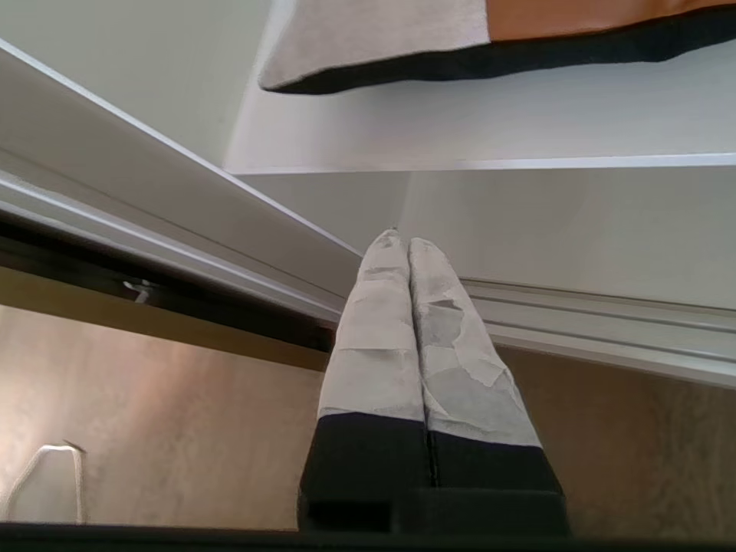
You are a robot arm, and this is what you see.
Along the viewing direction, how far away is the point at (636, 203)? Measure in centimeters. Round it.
76 centimeters.
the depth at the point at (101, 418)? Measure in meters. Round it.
About 1.65 meters.
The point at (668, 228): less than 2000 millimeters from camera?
yes
